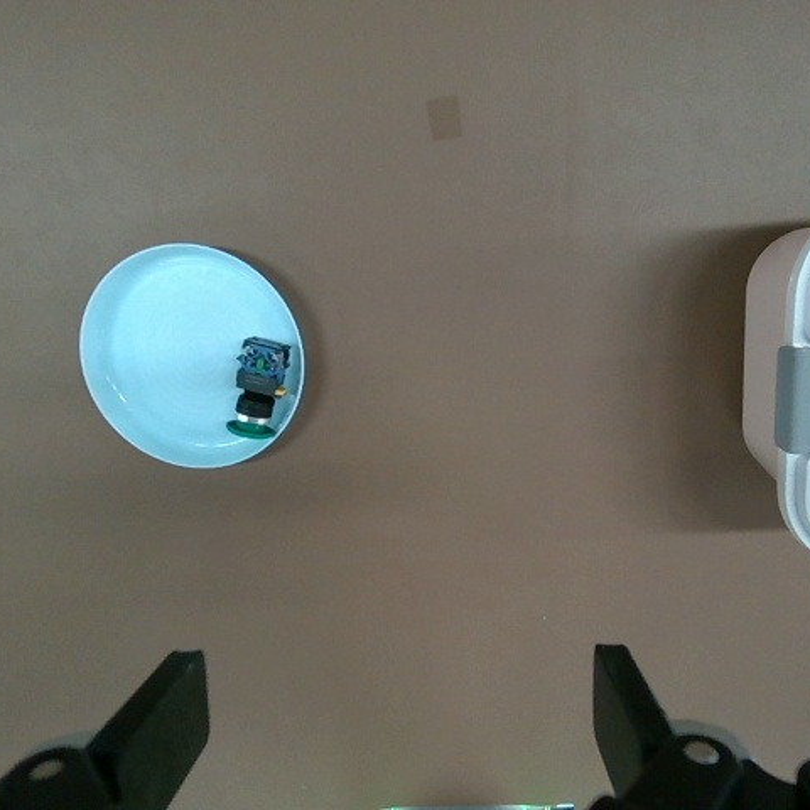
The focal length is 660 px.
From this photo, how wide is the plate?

about 19.0 cm

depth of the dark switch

about 51.9 cm

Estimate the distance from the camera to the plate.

about 54.9 cm

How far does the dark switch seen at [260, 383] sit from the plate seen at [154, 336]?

about 11.1 cm

